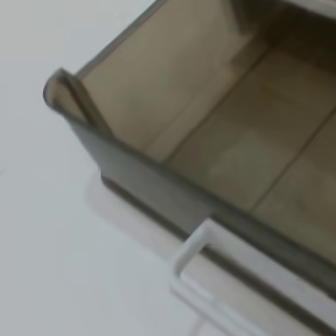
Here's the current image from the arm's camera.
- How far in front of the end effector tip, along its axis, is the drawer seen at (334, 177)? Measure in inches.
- 8.9 in
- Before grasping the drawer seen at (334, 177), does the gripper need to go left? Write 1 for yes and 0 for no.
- 0
